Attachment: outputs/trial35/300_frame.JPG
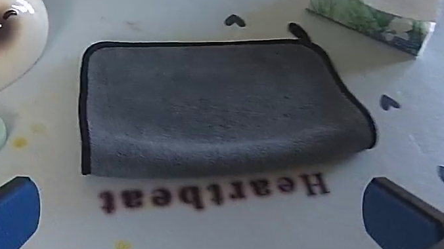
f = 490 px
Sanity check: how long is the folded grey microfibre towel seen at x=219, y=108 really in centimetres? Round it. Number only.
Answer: 30
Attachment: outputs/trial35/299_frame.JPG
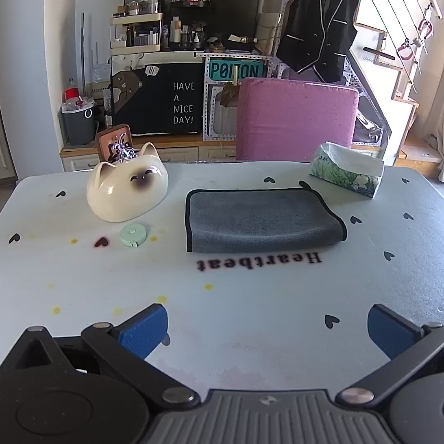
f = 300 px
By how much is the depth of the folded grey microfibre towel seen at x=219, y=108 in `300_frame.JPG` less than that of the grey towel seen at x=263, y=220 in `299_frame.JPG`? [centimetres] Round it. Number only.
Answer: 8
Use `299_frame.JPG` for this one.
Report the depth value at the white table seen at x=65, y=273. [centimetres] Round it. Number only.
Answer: 43
